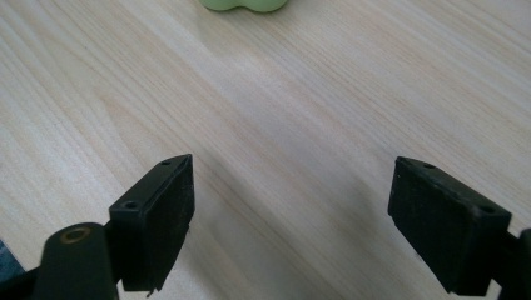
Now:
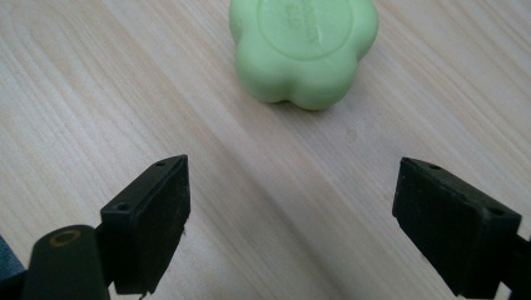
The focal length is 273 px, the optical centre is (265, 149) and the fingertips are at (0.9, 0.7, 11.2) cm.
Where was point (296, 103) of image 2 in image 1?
[248, 6]
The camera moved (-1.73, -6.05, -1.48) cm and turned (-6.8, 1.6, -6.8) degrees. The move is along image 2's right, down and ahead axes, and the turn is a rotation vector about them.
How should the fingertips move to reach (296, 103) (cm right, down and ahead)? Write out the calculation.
Same point in image 1: (248, 6)
Lens distortion: small
Without the rotation = (248, 6) rotated by (6.8, -1.6, 6.8) degrees = (259, -40)
Disparity in y = -40 - 103 = -143 px
Pixels from centre = -40 - 149 = -189 px
Depth = (focal length * move down - pixels from centre * move ahead) / disparity = (273 * (-6.05) - (-189) * (-1.48)) / (-143) = (-1651.65 - 279.72) / (-143) = -1931.37 / (-143) = 13.5 cm
Right of the camera = (x - centre x) * depth / focal length = (296 - 265) * 13.5 / 273 = 1.5 cm
Down from the camera = (y - centre y) * depth / focal length = (103 - 149) * 13.5 / 273 = -2.3 cm
Offset = (right, down, depth) - fingertips = (1.5, -2.3, 13.5) - (0.9, 0.7, 11.2) = (0.6, -3.0, 2.3) cm
Is that point where the fingertips would close? no
